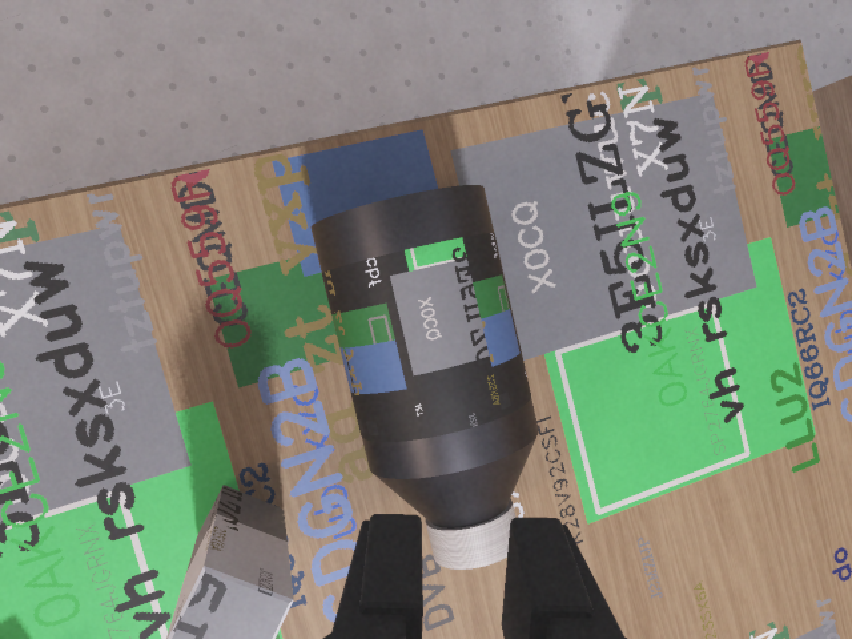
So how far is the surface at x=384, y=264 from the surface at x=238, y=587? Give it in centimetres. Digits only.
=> 9
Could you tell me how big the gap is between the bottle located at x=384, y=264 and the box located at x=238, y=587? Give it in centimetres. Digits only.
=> 3
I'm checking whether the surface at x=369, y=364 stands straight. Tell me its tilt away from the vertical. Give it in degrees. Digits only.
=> 35
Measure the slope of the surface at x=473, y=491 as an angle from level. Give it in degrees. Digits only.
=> 35
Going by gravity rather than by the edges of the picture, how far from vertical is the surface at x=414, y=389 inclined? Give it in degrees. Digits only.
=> 62
